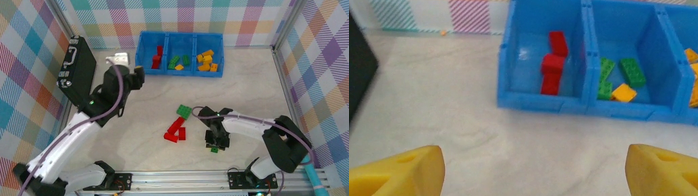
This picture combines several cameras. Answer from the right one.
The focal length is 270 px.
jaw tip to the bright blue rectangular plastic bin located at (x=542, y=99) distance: 13.9 inches
